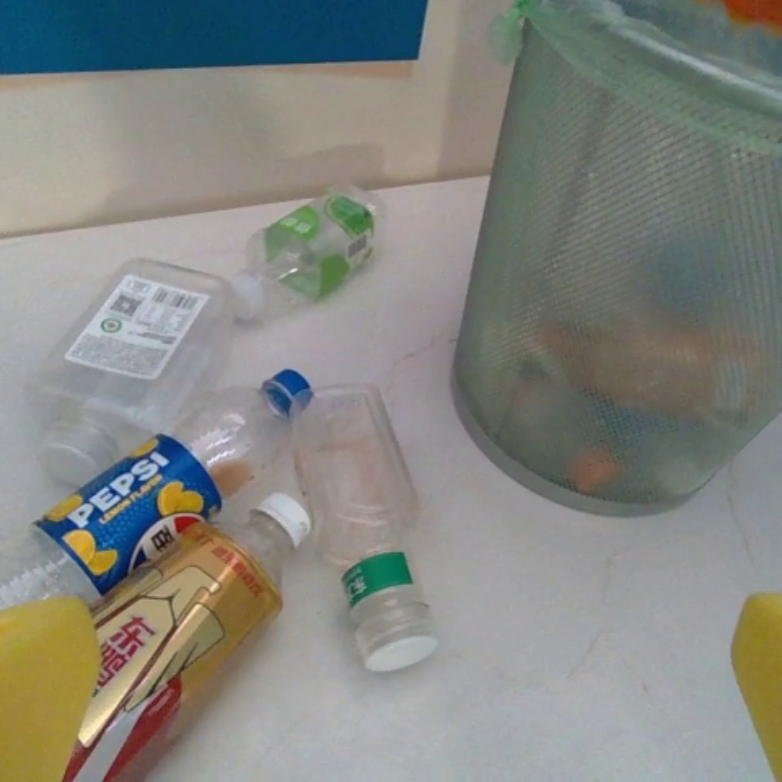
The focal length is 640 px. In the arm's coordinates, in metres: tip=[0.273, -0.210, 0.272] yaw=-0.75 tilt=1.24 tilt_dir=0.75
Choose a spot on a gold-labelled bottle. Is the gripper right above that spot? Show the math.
Gold-labelled bottle: at (184, 626)
Where the gripper would land: below the image
Offset right in the image ≈ -0.067 m
Offset up in the image ≈ 0.082 m
Image right, in the arm's axes = (cos(yaw), sin(yaw)) = (cos(-0.75), sin(-0.75)) = (0.732, -0.682)
Image up, in the arm's axes = (-sin(yaw), cos(yaw)) = (0.682, 0.732)
Move = offset right × image right + offset up × image up = -0.067 × (0.732, -0.682) + 0.082 × (0.682, 0.732) = (0.007, 0.106) m
Target = tip + move = (0.273, -0.210) + (0.007, 0.106) = (0.280, -0.104) m
Distance to move = √(0.007² + 0.106²) = 0.106 m
Lined up (within 0.02 m)? 0.106 ≥ 0.02, so no
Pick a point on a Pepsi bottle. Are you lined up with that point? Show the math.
Pepsi bottle: at (129, 514)
Where the gripper would land: below the image
Offset right in the image ≈ -0.108 m
Offset up in the image ≈ 0.139 m
Image right, in the arm's axes = (cos(yaw), sin(yaw)) = (cos(-0.75), sin(-0.75)) = (0.732, -0.682)
Image up, in the arm's axes = (-sin(yaw), cos(yaw)) = (0.682, 0.732)
Move = offset right × image right + offset up × image up = -0.108 × (0.732, -0.682) + 0.139 × (0.682, 0.732) = (0.016, 0.175) m
Target = tip + move = (0.273, -0.210) + (0.016, 0.175) = (0.289, -0.035) m
Distance to move = √(0.016² + 0.175²) = 0.176 m
Lined up (within 0.02 m)? 0.176 ≥ 0.02, so no
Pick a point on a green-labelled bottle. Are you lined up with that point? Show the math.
Green-labelled bottle: at (315, 245)
Where the gripper would land: below the image
Offset right in the image ≈ -0.040 m
Offset up in the image ≈ 0.392 m
Image right, in the arm's axes = (cos(yaw), sin(yaw)) = (cos(-0.75), sin(-0.75)) = (0.732, -0.682)
Image up, in the arm's axes = (-sin(yaw), cos(yaw)) = (0.682, 0.732)
Move = offset right × image right + offset up × image up = -0.040 × (0.732, -0.682) + 0.392 × (0.682, 0.732) = (0.238, 0.314) m
Target = tip + move = (0.273, -0.210) + (0.238, 0.314) = (0.511, 0.104) m
Distance to move = √(0.238² + 0.314²) = 0.394 m
Lined up (within 0.02 m)? 0.394 ≥ 0.02, so no
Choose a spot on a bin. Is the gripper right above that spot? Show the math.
Bin: at (698, 294)
Where the gripper would land: below the image
Offset right in the image ≈ 0.143 m
Offset up in the image ≈ 0.192 m
Image right, in the arm's axes = (cos(yaw), sin(yaw)) = (cos(-0.75), sin(-0.75)) = (0.732, -0.682)
Image up, in the arm's axes = (-sin(yaw), cos(yaw)) = (0.682, 0.732)
Move = offset right × image right + offset up × image up = 0.143 × (0.732, -0.682) + 0.192 × (0.682, 0.732) = (0.236, 0.043) m
Target = tip + move = (0.273, -0.210) + (0.236, 0.043) = (0.509, -0.167) m
Distance to move = √(0.236² + 0.043²) = 0.240 m
Lined up (within 0.02 m)? 0.240 ≥ 0.02, so no
